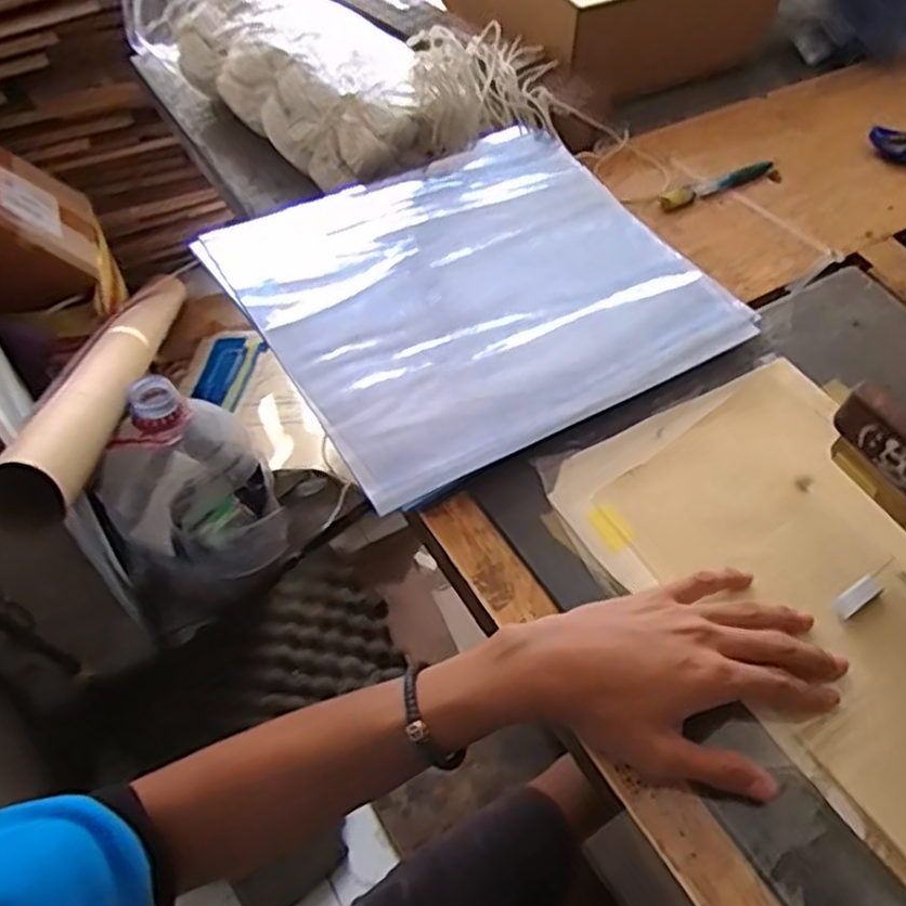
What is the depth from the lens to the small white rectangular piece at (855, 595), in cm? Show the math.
Edge pixels: (835, 613), (878, 580)
Physical size across the line of sight ≈ 3.1 cm
Apparent size = √((878 − 835)² + (613 − 580)²) = 54 px
Focal length ≈ 780 px
Distance = focal length × physical size ÷ apparent size = 780 × 3.1 ÷ 54 = 44.8 cm
